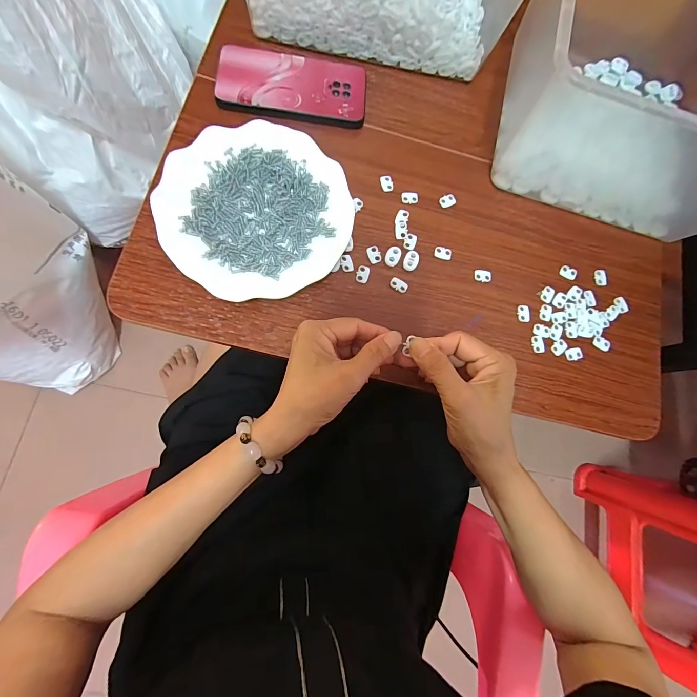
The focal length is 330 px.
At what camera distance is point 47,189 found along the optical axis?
1.903 ft

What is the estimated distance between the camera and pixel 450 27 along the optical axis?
37.7 centimetres

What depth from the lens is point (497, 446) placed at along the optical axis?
261 millimetres

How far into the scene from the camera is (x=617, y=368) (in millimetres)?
364

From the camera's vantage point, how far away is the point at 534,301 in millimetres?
365

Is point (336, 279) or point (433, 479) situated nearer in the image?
point (336, 279)

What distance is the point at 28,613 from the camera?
0.737 feet

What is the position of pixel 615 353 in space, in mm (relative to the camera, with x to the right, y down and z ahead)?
(297, 6, 365)

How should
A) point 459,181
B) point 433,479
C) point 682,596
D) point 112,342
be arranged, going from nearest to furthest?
point 459,181, point 433,479, point 112,342, point 682,596

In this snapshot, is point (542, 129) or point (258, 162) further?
point (542, 129)

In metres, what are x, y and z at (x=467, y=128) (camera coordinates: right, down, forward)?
(0.145, -0.267, 0.398)

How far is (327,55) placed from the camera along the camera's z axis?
0.39 meters

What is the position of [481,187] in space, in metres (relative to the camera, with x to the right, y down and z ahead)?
(0.156, -0.188, 0.384)

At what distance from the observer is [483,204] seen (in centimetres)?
38.1

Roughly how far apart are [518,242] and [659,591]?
1.22 metres

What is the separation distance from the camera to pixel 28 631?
215 mm

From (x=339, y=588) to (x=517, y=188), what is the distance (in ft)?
1.64

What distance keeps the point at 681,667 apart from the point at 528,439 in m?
0.57

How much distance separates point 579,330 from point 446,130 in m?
0.28

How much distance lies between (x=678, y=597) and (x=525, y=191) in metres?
1.24

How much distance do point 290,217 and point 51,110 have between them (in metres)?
0.45

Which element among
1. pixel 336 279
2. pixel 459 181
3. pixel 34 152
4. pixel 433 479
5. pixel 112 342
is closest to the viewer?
pixel 336 279

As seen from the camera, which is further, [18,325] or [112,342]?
[112,342]
